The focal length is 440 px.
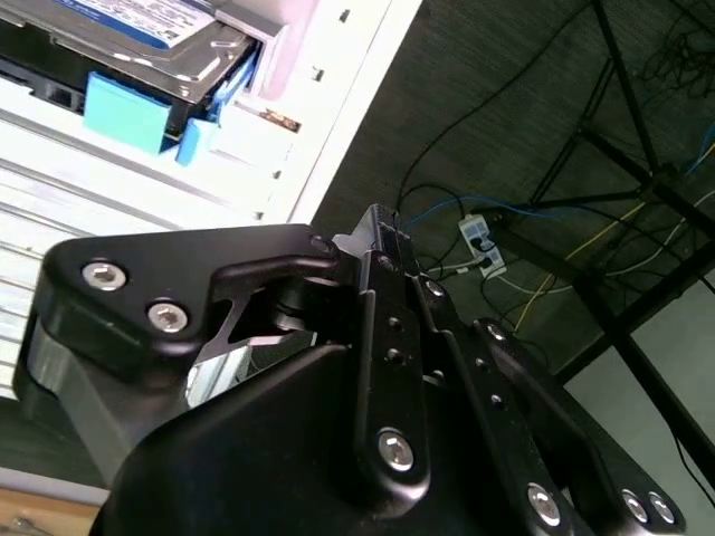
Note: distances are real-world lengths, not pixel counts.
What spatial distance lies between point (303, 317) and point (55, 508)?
43.83 inches

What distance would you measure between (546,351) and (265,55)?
162.4 cm

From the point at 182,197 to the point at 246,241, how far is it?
275 mm

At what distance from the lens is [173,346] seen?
0.222 feet

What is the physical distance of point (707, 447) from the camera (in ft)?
2.839

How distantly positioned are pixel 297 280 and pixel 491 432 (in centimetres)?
5.5

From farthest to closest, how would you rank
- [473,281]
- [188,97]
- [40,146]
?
[473,281]
[40,146]
[188,97]

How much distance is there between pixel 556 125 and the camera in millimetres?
1147

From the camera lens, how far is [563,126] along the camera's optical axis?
114.9 centimetres

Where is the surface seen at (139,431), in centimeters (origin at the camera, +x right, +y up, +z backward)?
(-3.2, -2.4, -6.4)

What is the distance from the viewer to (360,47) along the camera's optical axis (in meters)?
0.286

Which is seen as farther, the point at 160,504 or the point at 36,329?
the point at 36,329

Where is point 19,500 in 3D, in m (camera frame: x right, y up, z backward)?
(-0.684, -0.478, -0.890)

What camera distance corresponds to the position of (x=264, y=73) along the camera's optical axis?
0.262m

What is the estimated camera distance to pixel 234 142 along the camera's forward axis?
0.322 meters

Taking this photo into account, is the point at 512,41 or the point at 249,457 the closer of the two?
the point at 249,457

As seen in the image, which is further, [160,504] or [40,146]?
[40,146]

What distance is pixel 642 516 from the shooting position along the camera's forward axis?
0.262 ft

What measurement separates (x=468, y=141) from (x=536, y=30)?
292 mm

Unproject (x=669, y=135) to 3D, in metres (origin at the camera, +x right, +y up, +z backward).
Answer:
(0.837, 0.348, -1.166)

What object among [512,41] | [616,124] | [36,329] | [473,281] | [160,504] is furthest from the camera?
[473,281]

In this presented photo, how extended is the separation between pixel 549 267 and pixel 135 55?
1.349 meters

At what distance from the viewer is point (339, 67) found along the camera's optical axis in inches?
11.53
